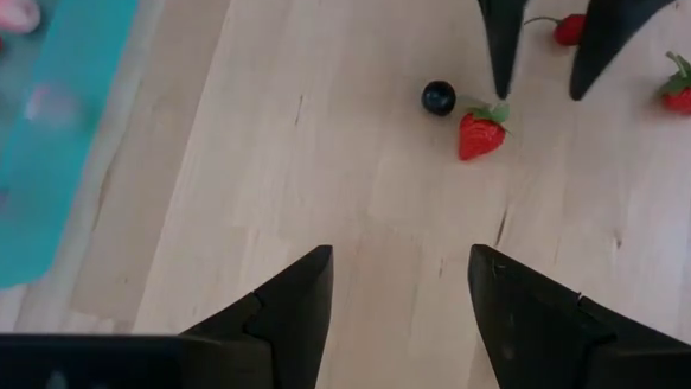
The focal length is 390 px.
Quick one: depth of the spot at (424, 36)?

0.298 metres.

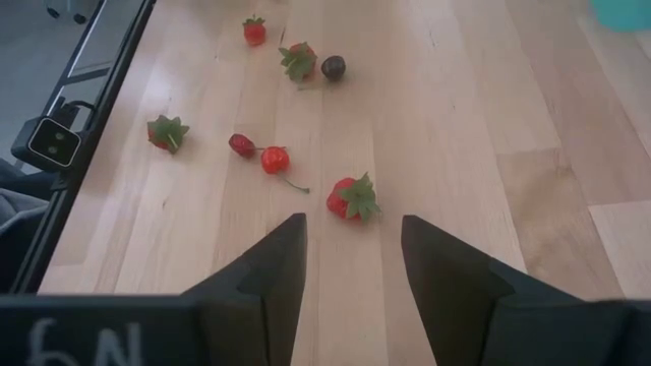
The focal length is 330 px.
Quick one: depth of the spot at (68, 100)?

0.391 metres.

